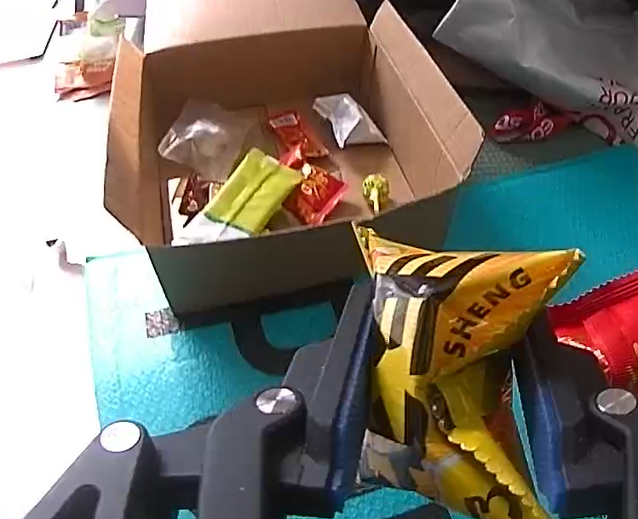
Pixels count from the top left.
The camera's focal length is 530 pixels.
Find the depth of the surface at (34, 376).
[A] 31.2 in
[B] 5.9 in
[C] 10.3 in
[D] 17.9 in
A
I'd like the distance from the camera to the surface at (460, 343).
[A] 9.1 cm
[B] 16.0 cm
A
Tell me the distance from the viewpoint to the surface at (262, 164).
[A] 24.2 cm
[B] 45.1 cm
B
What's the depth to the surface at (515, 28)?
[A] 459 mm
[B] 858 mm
A
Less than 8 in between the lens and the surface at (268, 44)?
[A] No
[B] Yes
A
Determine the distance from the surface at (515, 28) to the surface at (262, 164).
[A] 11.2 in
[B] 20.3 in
A
